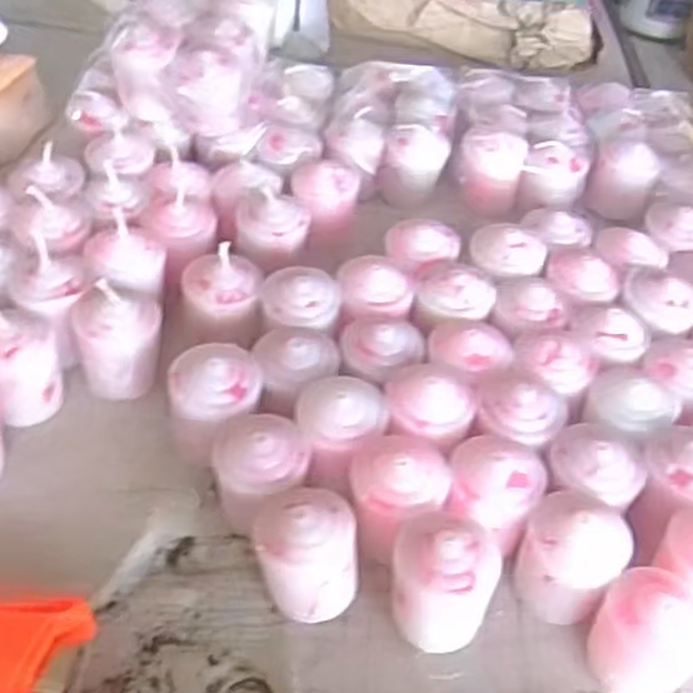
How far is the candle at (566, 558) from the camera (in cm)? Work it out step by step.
Edge pixels: (613, 508), (531, 613)
Actual span ≈ 5.1 cm
Span in the image = √((613 − 531)² + (613 − 508)²) = 133 px
Focal length ≈ 830 px
Distance = focal length × actual span ÷ span in the image = 830 × 5.1 ÷ 133 = 31.8 cm
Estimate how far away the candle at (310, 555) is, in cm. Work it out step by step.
Edge pixels: (304, 486), (304, 624)
Actual span ≈ 5.3 cm
Span in the image = 624 − 486 = 138 px
Distance = focal length × actual span ÷ span in the image = 830 × 5.3 ÷ 138 = 31.9 cm
